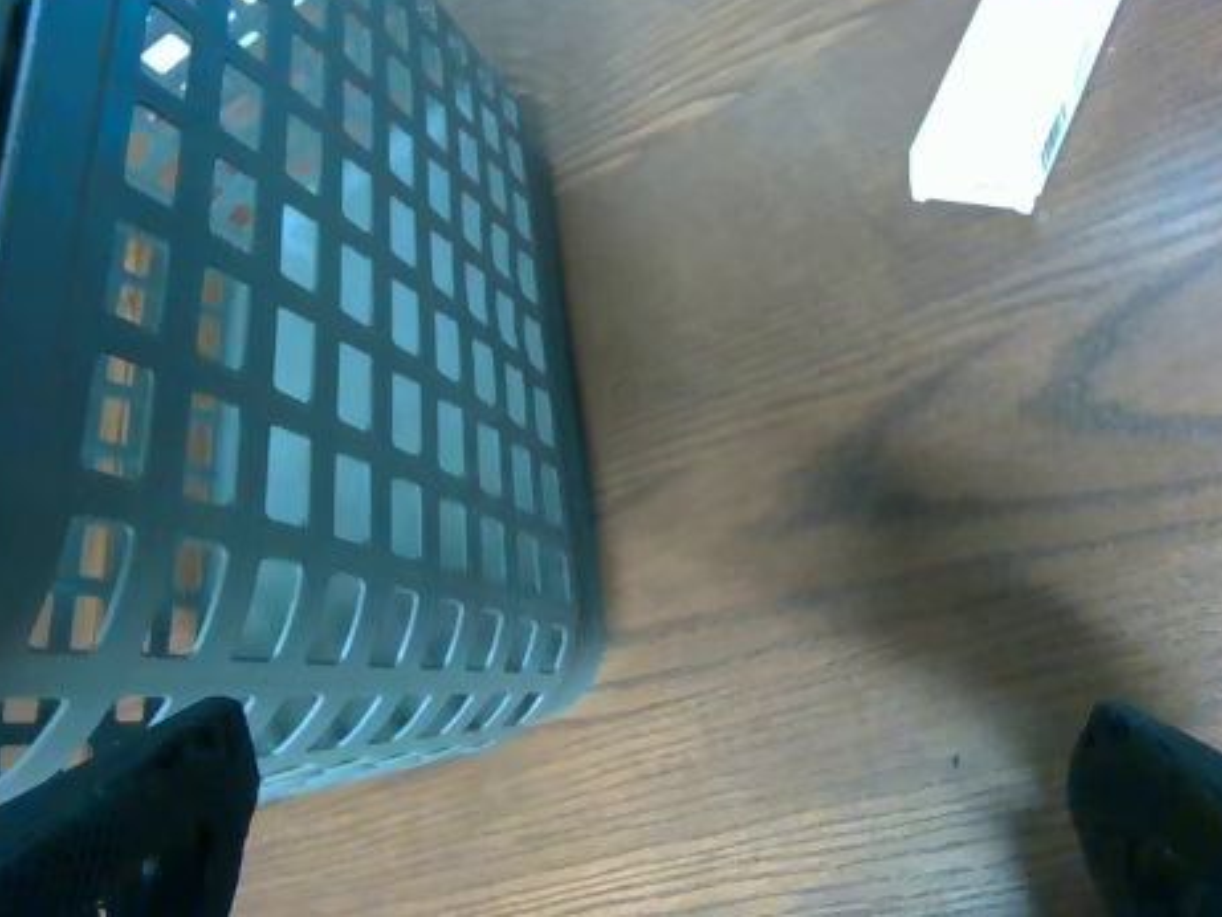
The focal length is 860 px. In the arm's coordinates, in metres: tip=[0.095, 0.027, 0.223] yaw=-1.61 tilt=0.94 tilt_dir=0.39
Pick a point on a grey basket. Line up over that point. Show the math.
Grey basket: pixel (229, 483)
Spot straight below the gripper: (992, 763)
Offset right in the picture: about -0.123 m
Offset up in the picture: about 0.056 m
Picture right, in the arm's axes = (cos(yaw), sin(yaw)) = (cos(-1.61), sin(-1.61)) = (-0.039, -0.999)
Picture up, in the arm's axes = (-sin(yaw), cos(yaw)) = (0.999, -0.039)
Move = offset right * picture right + offset up * picture up = -0.123 * (-0.039, -0.999) + 0.056 * (0.999, -0.039) = (0.061, 0.121) m
New position = tip + move = (0.095, 0.027) + (0.061, 0.121) = (0.156, 0.148) m
Length of the move = sqrt(0.061^2 + 0.121^2) = 0.136 m
Lined up already (within 0.02 m)? 0.136 >= 0.02, so no
